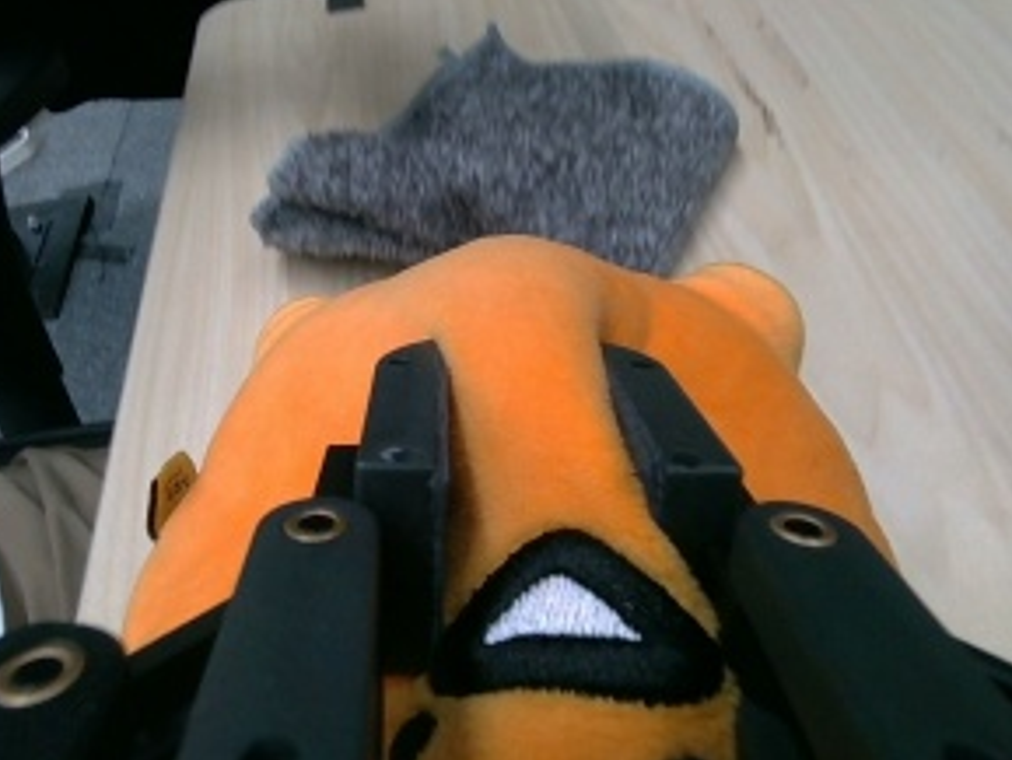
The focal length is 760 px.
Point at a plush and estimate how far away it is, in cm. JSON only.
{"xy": [565, 684], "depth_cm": 6.7}
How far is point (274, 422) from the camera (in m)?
0.10
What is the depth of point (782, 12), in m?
0.37
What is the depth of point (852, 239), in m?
0.27
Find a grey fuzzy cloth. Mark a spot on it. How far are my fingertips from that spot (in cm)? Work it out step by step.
Where the fingertips would meet: at (497, 391), depth ≈ 11.2 cm
Grey fuzzy cloth: at (569, 152), depth ≈ 28.7 cm
Ahead = object depth - fingertip depth = 28.7 - 11.2 = 17.5 cm
Right of the fingertips ≈ 4.1 cm
Down from the fingertips ≈ -8.0 cm
Distance = sqrt(ahead^2 + right^2 + down^2) = sqrt(17.5^2 + 4.1^2 + (-8.0)^2) = 19.7 cm
